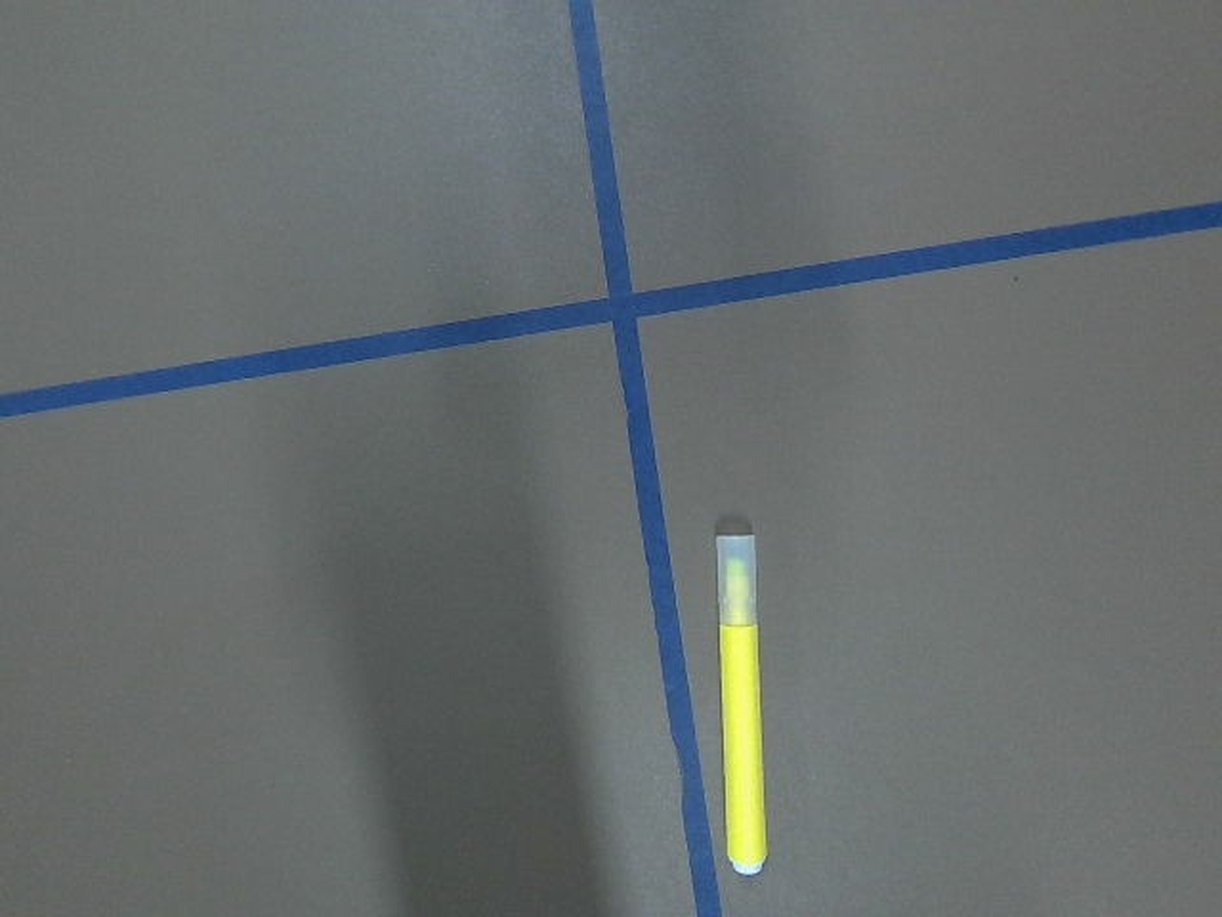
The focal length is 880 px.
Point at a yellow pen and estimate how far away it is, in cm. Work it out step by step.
Pixel: (739, 698)
Edges: (736, 532), (747, 876)
Size in pixels = sqrt((747 - 736)^2 + (876 - 532)^2) = 344 px
True size: about 14.0 cm
Depth = focal length * true size / size in pixels = 880 * 14.0 / 344 = 35.8 cm
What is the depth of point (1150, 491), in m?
0.355
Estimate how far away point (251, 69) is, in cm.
37.9
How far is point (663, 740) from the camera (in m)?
0.366
